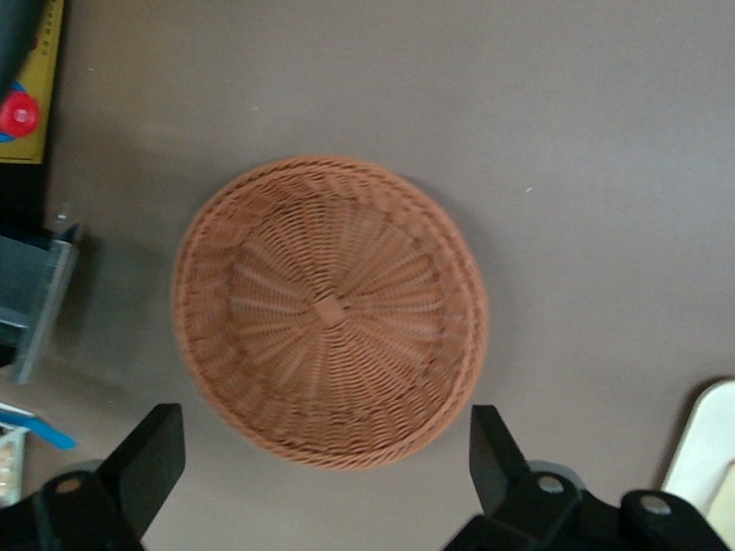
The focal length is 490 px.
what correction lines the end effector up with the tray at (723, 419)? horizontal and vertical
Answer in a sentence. Along its own axes, the gripper should go toward the tray at (723, 419) by 329 millimetres right and 136 millimetres down.
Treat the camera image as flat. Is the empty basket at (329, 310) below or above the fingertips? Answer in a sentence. In the camera image, the empty basket at (329, 310) is above the fingertips.
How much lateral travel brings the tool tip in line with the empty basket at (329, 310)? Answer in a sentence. To line the gripper up with the empty basket at (329, 310), it needs to move 23 millimetres left.
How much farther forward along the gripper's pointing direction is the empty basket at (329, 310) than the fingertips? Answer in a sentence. The along-axis distance from the fingertips to the empty basket at (329, 310) works out to 305 millimetres.
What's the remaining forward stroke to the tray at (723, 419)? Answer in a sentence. The forward distance from the fingertips along the approach axis to the tray at (723, 419) is 246 millimetres.
